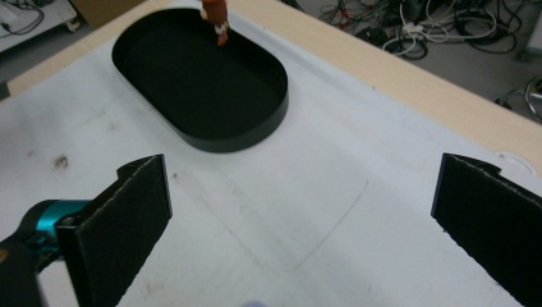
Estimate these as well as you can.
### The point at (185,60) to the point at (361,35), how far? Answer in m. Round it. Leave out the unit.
1.13

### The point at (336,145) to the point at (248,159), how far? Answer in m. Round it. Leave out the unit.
0.10

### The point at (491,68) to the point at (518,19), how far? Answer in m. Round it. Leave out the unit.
0.34

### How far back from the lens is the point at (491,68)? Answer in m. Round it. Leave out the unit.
1.15

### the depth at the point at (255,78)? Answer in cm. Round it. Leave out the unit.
37

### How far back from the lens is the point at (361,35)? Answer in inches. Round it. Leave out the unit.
51

